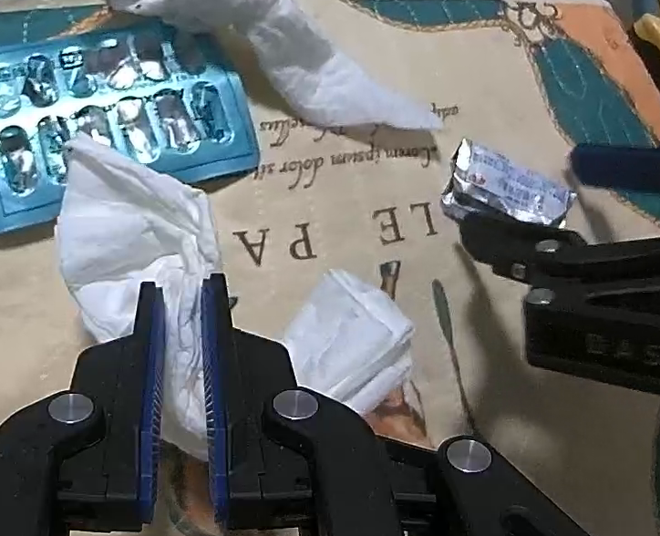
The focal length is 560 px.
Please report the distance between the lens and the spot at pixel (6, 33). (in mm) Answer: 166 mm
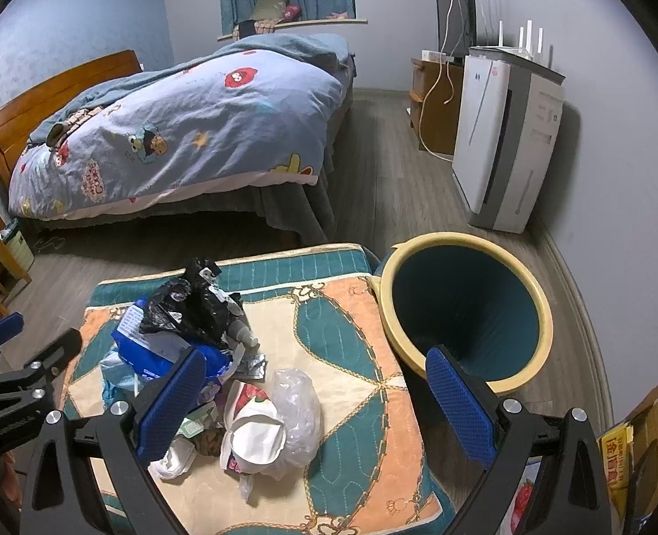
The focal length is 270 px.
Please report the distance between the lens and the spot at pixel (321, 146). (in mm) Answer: 481 mm
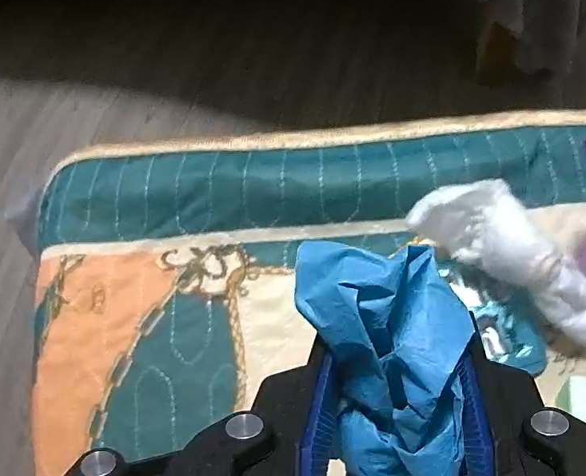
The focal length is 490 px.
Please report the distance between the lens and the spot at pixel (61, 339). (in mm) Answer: 233 mm
